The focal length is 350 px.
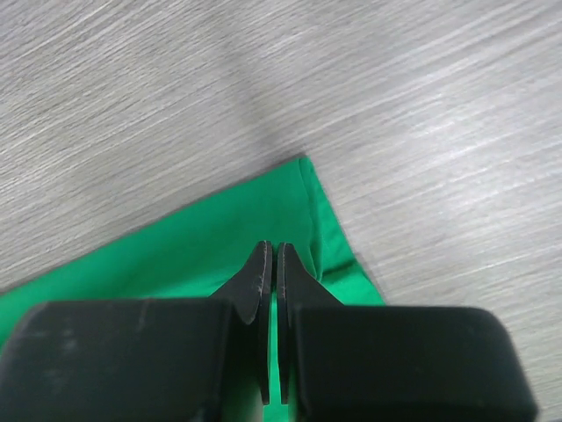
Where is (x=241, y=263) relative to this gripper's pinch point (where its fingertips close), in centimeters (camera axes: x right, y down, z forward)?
(-2.7, 2.0, 9.8)

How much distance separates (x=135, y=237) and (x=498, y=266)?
259mm

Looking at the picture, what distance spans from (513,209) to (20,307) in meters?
0.376

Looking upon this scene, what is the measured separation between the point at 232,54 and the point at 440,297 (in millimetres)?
217

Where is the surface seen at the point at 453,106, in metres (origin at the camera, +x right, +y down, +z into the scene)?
(0.104, -0.063, 0.207)

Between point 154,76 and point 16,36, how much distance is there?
0.302 ft

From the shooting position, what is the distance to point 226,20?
20.3 centimetres

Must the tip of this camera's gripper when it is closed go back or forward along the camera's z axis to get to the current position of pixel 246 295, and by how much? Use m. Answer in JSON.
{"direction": "back", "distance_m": 0.062}

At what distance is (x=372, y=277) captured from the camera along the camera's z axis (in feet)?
0.810

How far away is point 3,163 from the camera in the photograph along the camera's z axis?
245mm

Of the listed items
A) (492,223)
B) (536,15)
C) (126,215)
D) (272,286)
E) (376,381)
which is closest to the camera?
(376,381)

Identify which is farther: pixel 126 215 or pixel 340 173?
pixel 126 215

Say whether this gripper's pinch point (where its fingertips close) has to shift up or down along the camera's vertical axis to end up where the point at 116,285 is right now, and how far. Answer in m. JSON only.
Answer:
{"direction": "down", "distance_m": 0.039}

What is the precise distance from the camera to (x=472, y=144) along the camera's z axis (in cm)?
21.2

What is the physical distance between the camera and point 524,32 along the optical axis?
0.627 ft

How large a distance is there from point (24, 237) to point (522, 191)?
35.8cm

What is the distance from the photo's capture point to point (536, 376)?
26.2 centimetres

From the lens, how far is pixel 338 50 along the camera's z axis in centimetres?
20.3

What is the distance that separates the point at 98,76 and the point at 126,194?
3.13 inches

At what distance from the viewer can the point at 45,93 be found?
226 millimetres

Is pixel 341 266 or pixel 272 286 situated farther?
pixel 341 266

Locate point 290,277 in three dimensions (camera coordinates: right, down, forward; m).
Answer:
(0.002, 0.020, 0.102)

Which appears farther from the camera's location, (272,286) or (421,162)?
(421,162)

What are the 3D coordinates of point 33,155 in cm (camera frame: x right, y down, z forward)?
(-17.6, -3.9, 24.0)

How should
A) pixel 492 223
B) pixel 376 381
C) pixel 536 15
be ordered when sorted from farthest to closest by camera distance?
pixel 492 223, pixel 536 15, pixel 376 381

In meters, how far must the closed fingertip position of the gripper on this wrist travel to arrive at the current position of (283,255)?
0.024

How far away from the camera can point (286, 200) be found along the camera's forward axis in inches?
9.18
